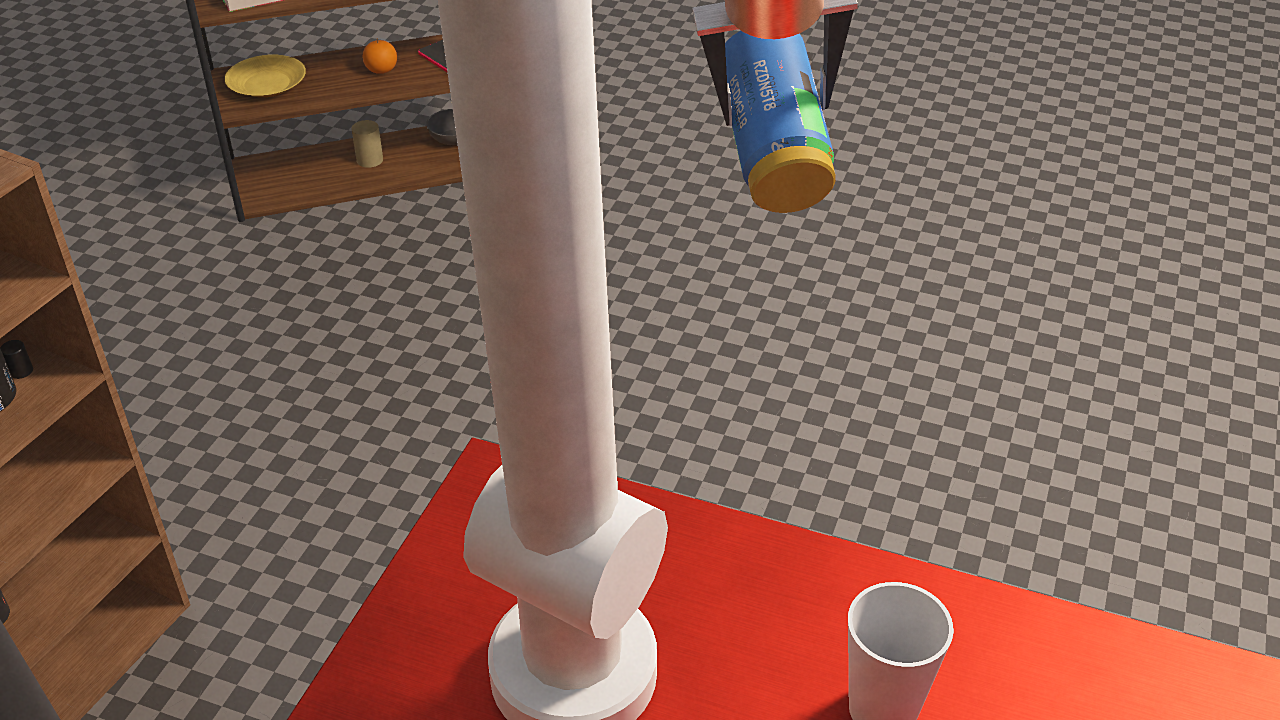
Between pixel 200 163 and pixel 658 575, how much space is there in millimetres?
2003

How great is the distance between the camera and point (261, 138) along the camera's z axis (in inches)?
114.84

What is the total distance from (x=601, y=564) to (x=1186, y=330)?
184.1 cm

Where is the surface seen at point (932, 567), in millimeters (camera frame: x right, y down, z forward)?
(244, 173, 1167)

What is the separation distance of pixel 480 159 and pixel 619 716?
488 millimetres

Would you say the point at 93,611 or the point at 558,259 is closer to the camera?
the point at 558,259

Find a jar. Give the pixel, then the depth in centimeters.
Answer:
(778, 123), 98.3 centimeters

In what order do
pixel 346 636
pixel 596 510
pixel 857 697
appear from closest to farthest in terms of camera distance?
pixel 596 510, pixel 857 697, pixel 346 636

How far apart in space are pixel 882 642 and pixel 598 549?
264mm

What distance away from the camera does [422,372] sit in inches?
93.65

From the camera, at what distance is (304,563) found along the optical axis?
2.07 meters

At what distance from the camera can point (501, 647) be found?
1.06 meters

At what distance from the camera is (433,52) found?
2.73 meters

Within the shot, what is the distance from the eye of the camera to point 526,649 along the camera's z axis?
1033 millimetres

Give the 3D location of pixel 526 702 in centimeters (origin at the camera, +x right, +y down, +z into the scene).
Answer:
(-8.3, 25.2, 102.8)

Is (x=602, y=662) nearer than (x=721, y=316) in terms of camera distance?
Yes

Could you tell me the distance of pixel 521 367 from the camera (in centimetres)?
81.2

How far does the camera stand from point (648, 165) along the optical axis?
9.325ft
